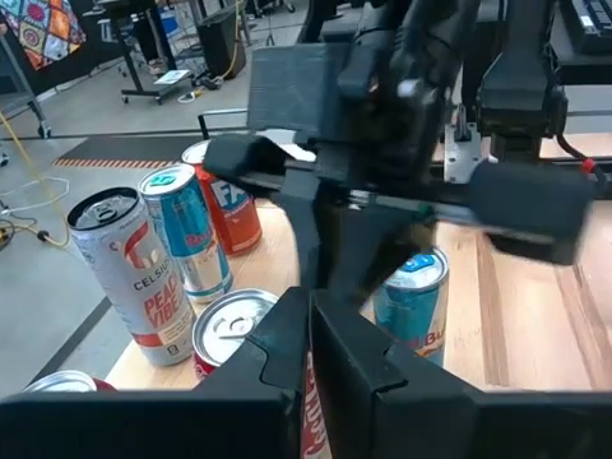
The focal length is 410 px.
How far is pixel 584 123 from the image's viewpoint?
8.187 feet

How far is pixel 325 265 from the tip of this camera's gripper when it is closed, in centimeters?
9.8

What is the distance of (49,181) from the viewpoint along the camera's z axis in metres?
2.950

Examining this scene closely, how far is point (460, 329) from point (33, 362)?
1751 millimetres

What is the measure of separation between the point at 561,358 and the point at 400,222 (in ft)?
0.925

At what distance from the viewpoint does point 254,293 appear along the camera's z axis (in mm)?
242

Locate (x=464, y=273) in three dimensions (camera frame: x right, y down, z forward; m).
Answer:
(0.170, 0.048, 0.462)

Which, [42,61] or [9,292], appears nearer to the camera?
[9,292]

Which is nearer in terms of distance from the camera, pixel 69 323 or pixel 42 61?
pixel 69 323

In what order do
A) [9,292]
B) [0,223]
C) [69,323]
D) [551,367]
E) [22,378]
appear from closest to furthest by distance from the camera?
[551,367], [22,378], [69,323], [9,292], [0,223]

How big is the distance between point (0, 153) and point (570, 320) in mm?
4248

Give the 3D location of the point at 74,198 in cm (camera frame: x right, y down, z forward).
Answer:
(-156.3, -21.2, 265.1)

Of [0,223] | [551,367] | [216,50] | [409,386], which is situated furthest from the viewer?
[216,50]

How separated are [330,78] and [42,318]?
2.073m

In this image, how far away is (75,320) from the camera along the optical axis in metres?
1.718

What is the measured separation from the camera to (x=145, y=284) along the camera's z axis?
0.304 m

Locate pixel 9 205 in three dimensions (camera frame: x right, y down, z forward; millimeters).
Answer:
(-2089, -167, 2717)

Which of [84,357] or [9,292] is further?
[9,292]

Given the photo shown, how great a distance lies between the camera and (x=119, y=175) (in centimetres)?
282.7

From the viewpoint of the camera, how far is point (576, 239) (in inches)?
5.78

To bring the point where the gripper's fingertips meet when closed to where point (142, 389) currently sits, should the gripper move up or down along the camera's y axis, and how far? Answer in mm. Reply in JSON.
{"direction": "down", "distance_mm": 118}

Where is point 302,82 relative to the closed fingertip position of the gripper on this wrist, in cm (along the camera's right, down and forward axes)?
(-0.2, -7.2, 3.7)

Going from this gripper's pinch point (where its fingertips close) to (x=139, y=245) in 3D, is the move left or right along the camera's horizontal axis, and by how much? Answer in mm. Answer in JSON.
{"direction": "left", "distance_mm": 121}

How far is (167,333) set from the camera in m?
0.334

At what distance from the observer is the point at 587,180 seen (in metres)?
0.149

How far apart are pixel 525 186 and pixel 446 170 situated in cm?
46.0

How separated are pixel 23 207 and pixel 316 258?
3143mm
